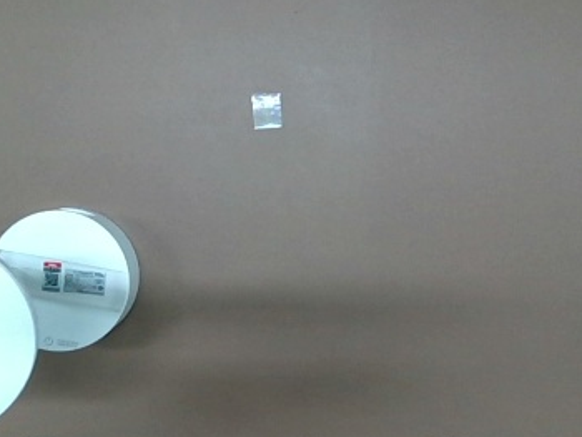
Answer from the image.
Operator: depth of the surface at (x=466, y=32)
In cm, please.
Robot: 55.1 cm
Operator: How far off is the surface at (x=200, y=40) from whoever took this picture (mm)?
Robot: 548 mm
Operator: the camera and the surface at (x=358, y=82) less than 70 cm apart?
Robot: yes
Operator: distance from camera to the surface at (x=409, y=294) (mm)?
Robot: 570 mm
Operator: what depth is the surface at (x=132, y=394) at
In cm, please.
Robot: 57.3 cm
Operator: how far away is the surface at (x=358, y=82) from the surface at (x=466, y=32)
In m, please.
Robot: 0.102 m
